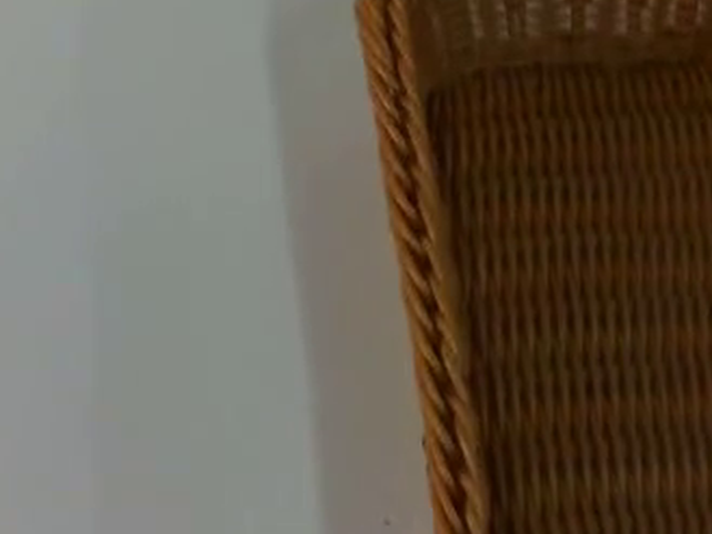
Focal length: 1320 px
Q1. Locate an empty brown wicker basket and estimate the distance from the camera (centimeters). Don't guess: give not visible if it isn't shown.
A1. x=669, y=381, 44 cm

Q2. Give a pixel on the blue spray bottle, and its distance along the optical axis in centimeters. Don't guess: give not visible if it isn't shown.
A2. not visible

Q3. Measure the spot at pixel x=563, y=241 to the spot at pixel x=643, y=398, straight line. I need it in centimeters. No need to be exact. Use a full sentence.
A3. The real-world distance between the spot at pixel x=563, y=241 and the spot at pixel x=643, y=398 is approximately 6 cm.

